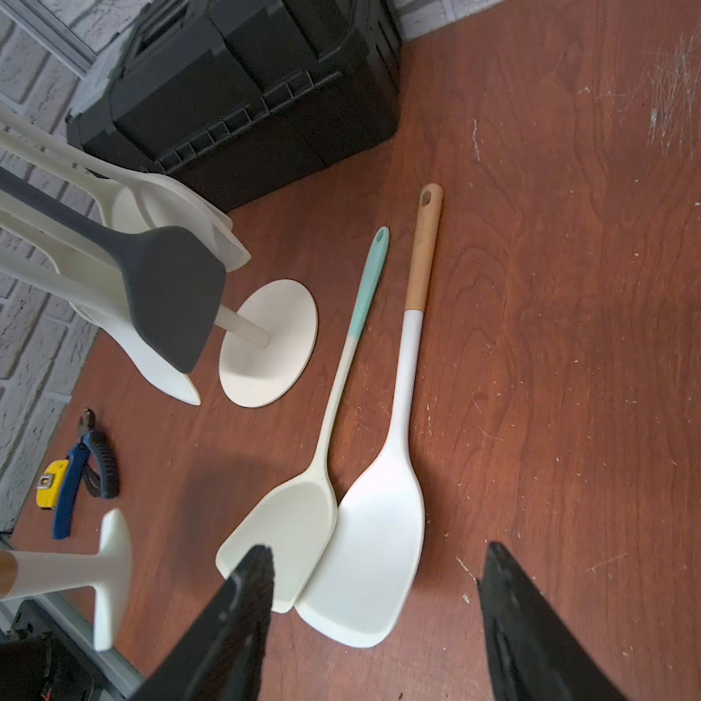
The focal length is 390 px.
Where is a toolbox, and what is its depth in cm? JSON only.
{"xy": [247, 91], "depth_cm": 38.9}
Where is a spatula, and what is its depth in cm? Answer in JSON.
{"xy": [290, 521], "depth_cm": 31.0}
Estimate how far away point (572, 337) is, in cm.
27.1
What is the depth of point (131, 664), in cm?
37.1
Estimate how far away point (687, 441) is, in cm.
22.1
